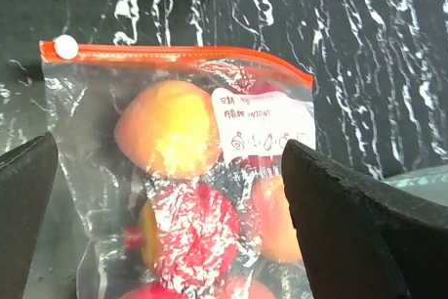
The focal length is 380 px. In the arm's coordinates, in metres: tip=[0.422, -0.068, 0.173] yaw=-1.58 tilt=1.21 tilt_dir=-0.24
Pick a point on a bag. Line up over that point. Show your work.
Bag: pixel (172, 135)
Where the gripper would land: (61, 173)
Error right in the picture ≈ 0.056 m
Error up in the picture ≈ 0.024 m
Picture right, in the arm's axes = (cos(yaw), sin(yaw)) = (cos(-1.58), sin(-1.58)) = (-0.009, -1.000)
Picture up, in the arm's axes = (-sin(yaw), cos(yaw)) = (1.000, -0.009)
Move = error right · picture right + error up · picture up = 0.056 · (-0.009, -1.000) + 0.024 · (1.000, -0.009) = (0.023, -0.056) m
Goal = tip + move = (0.422, -0.068) + (0.023, -0.056) = (0.445, -0.124) m
Distance to move = √(0.023² + (-0.056)²) = 0.061 m
Lined up to begin with (within 0.02 m)? 0.061 ≥ 0.02, so no
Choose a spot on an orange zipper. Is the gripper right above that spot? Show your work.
Orange zipper: pixel (106, 55)
Where the gripper would land: (61, 173)
Error right in the picture ≈ 0.013 m
Error up in the picture ≈ 0.078 m
Picture right, in the arm's axes = (cos(yaw), sin(yaw)) = (cos(-1.58), sin(-1.58)) = (-0.009, -1.000)
Picture up, in the arm's axes = (-sin(yaw), cos(yaw)) = (1.000, -0.009)
Move = error right · picture right + error up · picture up = 0.013 · (-0.009, -1.000) + 0.078 · (1.000, -0.009) = (0.078, -0.014) m
Goal = tip + move = (0.422, -0.068) + (0.078, -0.014) = (0.500, -0.082) m
Distance to move = √(0.078² + (-0.014)²) = 0.079 m
Lined up (within 0.02 m)? 0.079 ≥ 0.02, so no
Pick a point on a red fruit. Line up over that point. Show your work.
Red fruit: pixel (187, 231)
Where the gripper would land: (61, 173)
Error right in the picture ≈ 0.073 m
Error up in the picture ≈ -0.038 m
Picture right, in the arm's axes = (cos(yaw), sin(yaw)) = (cos(-1.58), sin(-1.58)) = (-0.009, -1.000)
Picture up, in the arm's axes = (-sin(yaw), cos(yaw)) = (1.000, -0.009)
Move = error right · picture right + error up · picture up = 0.073 · (-0.009, -1.000) + (-0.038) · (1.000, -0.009) = (-0.039, -0.073) m
Goal = tip + move = (0.422, -0.068) + (-0.039, -0.073) = (0.383, -0.141) m
Distance to move = √((-0.039)² + (-0.073)²) = 0.083 m
Lined up to begin with (within 0.02 m)? 0.083 ≥ 0.02, so no
